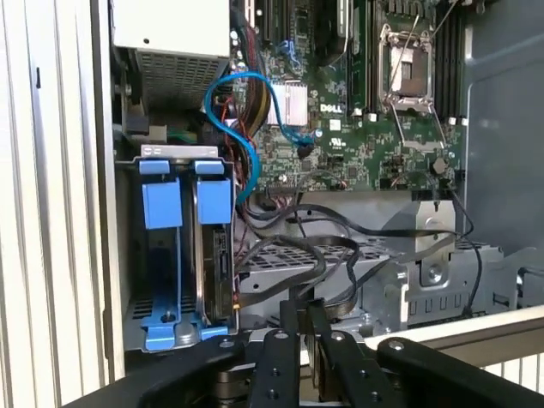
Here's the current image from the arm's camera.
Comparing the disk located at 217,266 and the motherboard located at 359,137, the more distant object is the motherboard.
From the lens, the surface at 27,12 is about 11.9 inches away.
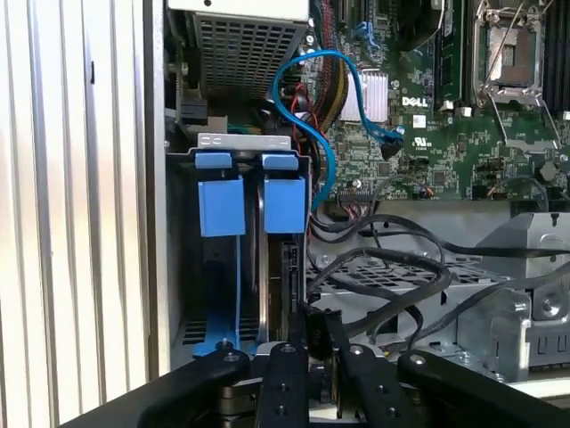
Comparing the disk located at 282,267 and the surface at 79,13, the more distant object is the surface at 79,13.
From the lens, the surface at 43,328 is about 11.6 inches away.
